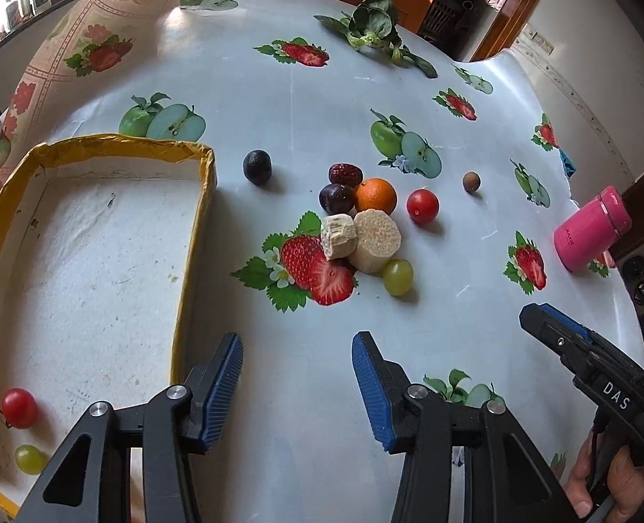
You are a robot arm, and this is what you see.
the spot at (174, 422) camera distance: 60 mm
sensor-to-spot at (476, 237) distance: 253 mm
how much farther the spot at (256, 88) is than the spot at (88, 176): 69 mm
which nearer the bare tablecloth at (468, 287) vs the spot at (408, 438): the spot at (408, 438)
